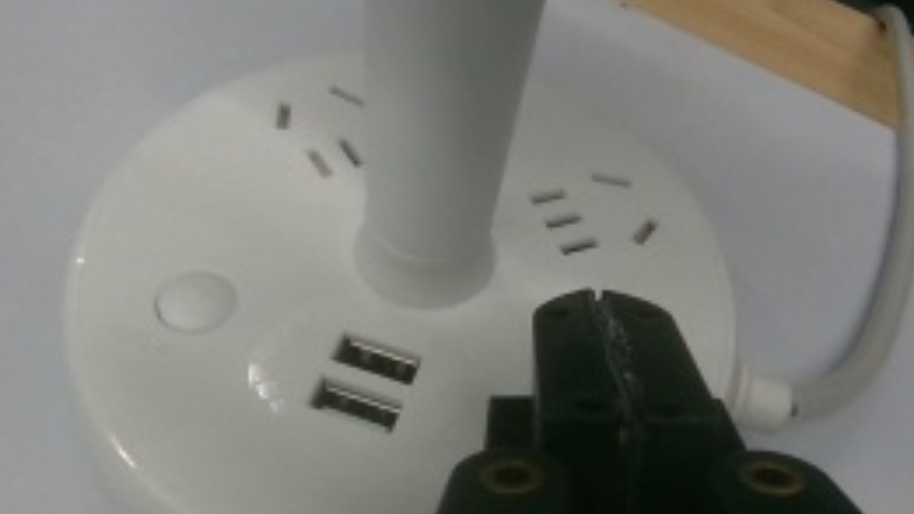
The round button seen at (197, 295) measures 12 mm across.
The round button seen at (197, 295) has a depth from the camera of 121 mm.
